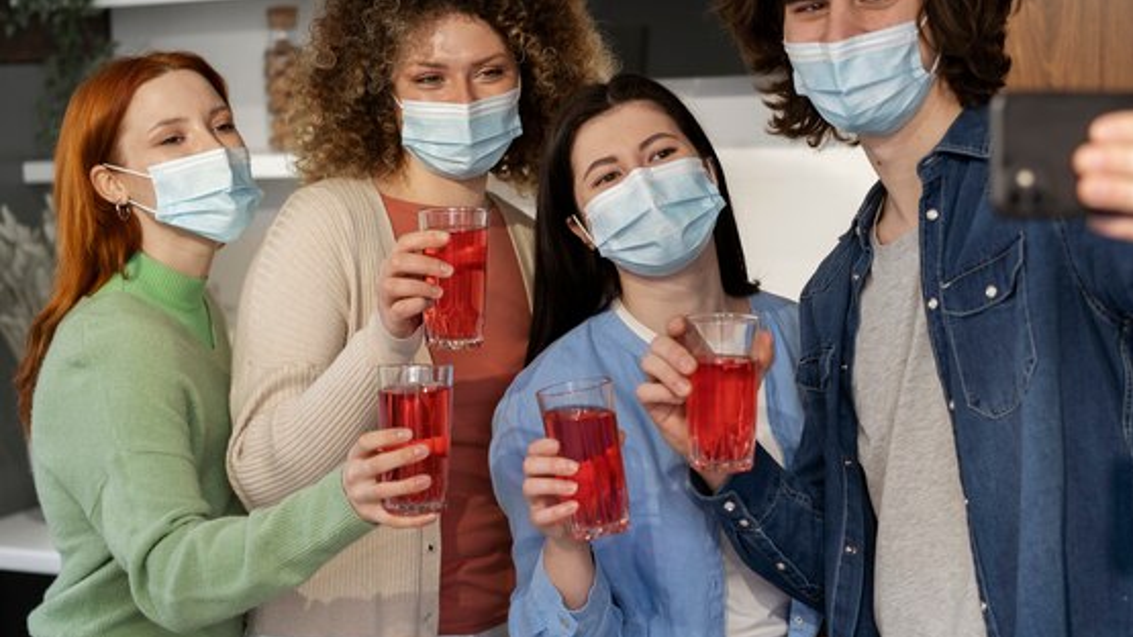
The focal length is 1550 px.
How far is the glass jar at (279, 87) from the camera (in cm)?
358.0
